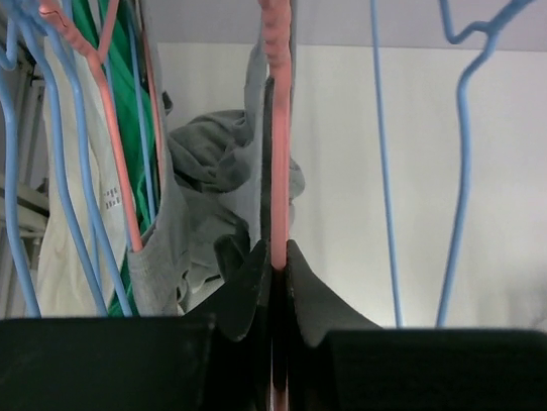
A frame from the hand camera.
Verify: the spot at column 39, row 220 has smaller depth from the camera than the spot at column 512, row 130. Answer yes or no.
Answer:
Yes
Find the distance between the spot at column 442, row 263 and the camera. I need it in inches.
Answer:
About 22.3 inches
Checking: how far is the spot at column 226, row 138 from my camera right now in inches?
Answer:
About 20.8 inches
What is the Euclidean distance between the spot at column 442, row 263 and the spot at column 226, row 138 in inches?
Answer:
About 13.9 inches
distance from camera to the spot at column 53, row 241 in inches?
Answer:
About 17.8 inches
